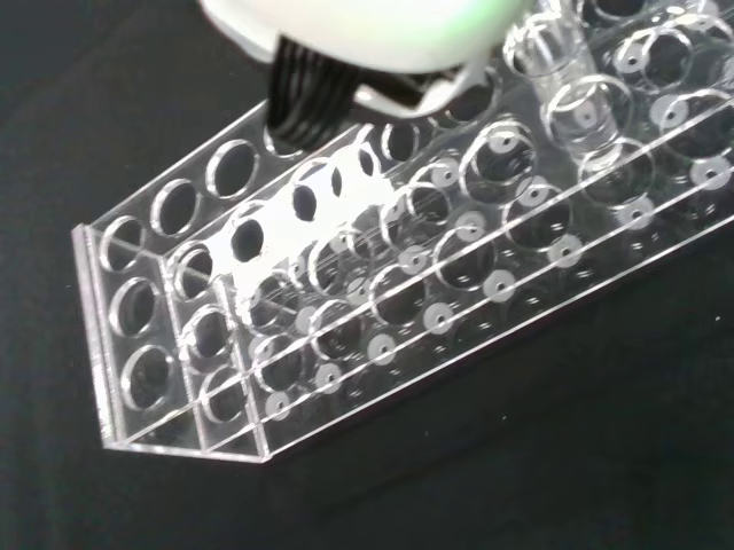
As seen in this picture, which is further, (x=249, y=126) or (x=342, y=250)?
(x=342, y=250)

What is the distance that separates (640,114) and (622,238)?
3.8 cm

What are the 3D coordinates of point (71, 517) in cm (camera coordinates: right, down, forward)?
(-12.7, 10.3, 30.0)

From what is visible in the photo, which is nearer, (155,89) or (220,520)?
(220,520)

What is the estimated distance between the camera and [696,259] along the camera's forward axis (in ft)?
0.67

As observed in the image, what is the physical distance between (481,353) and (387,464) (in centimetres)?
4.9

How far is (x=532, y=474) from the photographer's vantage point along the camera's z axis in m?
0.21

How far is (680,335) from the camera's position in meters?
0.20

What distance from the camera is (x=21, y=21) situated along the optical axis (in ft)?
1.40

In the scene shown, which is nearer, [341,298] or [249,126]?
[249,126]

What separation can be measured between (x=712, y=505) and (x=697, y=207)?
83mm

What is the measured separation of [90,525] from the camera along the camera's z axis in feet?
0.96

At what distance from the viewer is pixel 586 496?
0.20m

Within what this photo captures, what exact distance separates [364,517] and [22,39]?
35.4cm

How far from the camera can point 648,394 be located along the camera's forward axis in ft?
0.66

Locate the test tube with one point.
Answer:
(549, 47)

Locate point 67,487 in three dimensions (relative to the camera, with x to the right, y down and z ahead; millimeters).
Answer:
(-131, 92, 306)

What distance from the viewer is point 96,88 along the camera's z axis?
14.57 inches
